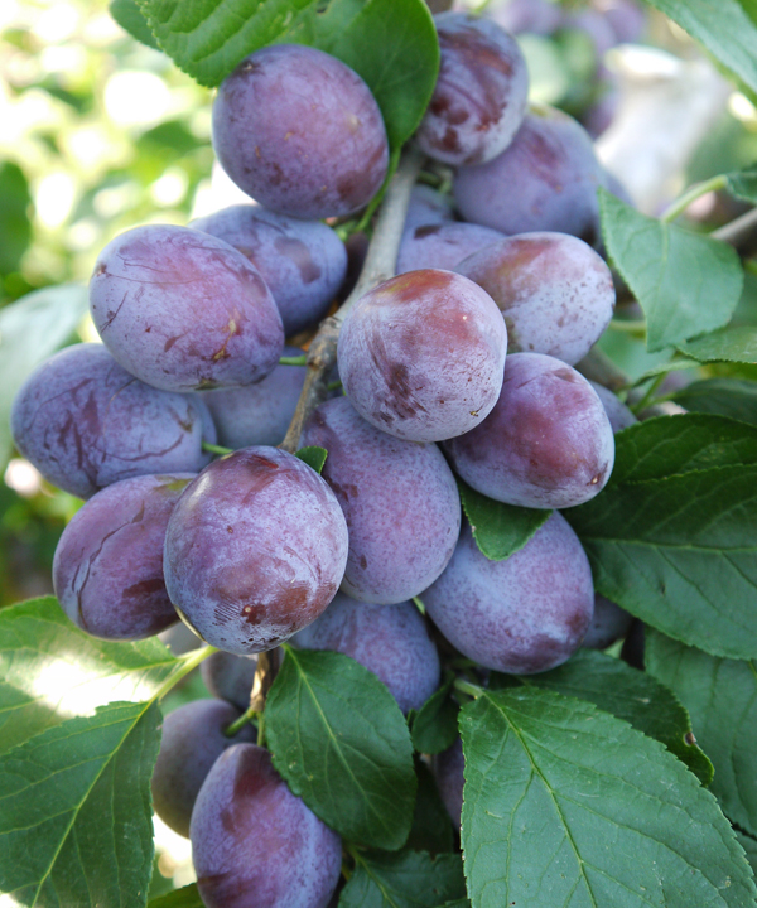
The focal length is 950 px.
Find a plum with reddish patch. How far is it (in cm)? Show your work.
Pixel: (255, 550)
Endpoints: (222, 648), (285, 452)
Apparent size = √((285 - 222)² + (648 - 452)²) = 206 px
True size ≈ 4.3 cm
Depth = focal length × true size / apparent size = 950 × 4.3 / 206 = 19.8 cm
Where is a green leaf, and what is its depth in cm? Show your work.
Pixel: (628, 703)
Endpoints: (492, 677), (712, 766)
Apparent size = √((712 - 492)² + (766 - 677)²) = 237 px
True size ≈ 6.2 cm
Depth = focal length × true size / apparent size = 950 × 6.2 / 237 = 24.9 cm
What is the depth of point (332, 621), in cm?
24.8
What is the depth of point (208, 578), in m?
0.195
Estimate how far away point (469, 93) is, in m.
0.269
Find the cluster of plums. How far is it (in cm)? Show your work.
Pixel: (379, 435)
Endpoints: (202, 896), (467, 19)
Apparent size = √((467 - 202)² + (896 - 19)²) = 916 px
True size ≈ 22.6 cm
Depth = focal length × true size / apparent size = 950 × 22.6 / 916 = 23.4 cm
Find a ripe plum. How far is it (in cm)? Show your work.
Pixel: (423, 356)
Endpoints: (380, 428), (468, 280)
Apparent size = √((468 - 380)² + (428 - 280)²) = 172 px
True size ≈ 3.7 cm
Depth = focal length × true size / apparent size = 950 × 3.7 / 172 = 20.4 cm
